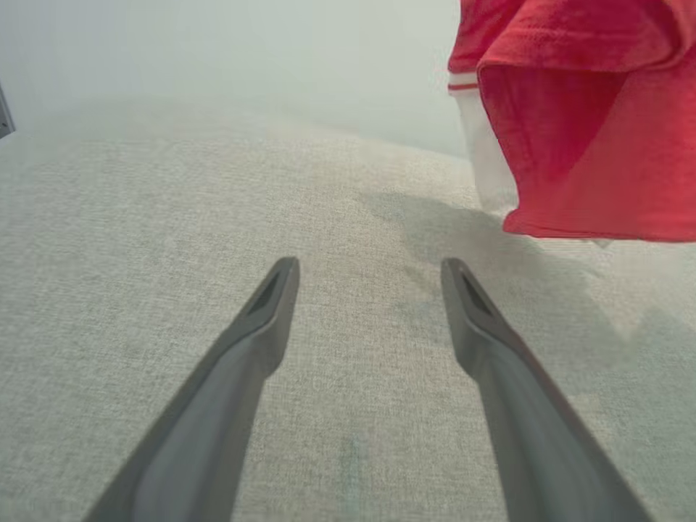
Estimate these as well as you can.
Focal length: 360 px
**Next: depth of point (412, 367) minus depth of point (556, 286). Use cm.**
Roughly -7.1cm.

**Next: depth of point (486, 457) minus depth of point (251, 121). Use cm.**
Roughly -20.9cm.

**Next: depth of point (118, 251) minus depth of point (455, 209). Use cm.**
Roughly -10.8cm.

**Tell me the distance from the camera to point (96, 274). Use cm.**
About 19.5cm from the camera.

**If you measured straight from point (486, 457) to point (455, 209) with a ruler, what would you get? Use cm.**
I'd say 20.7cm.

